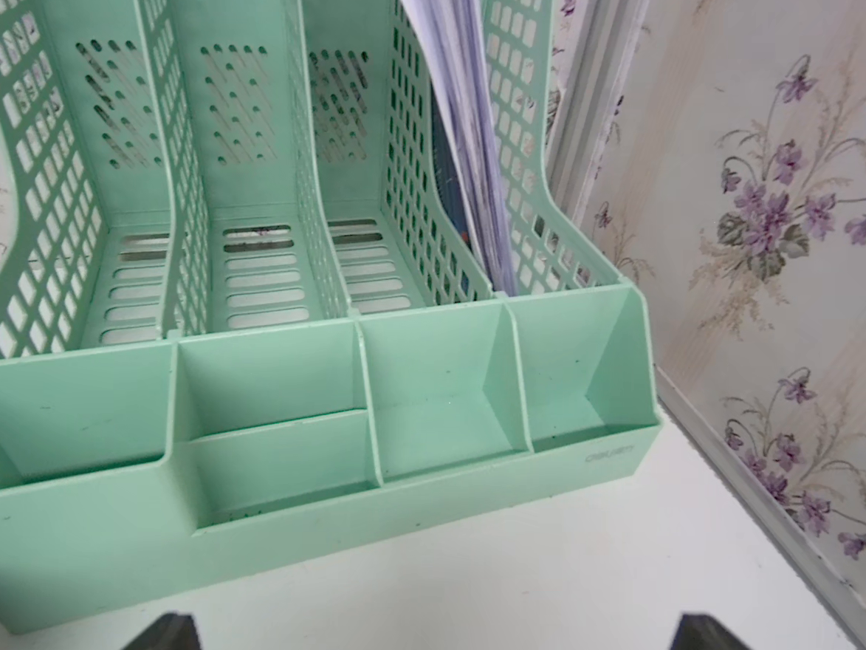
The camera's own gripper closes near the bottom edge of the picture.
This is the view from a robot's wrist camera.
The left-right offset of the green organiser at x=246, y=380 with respect to the end effector is 87 mm to the left.
Moving straight along its axis, the tool tip reaches the level of the green organiser at x=246, y=380 after 148 mm.
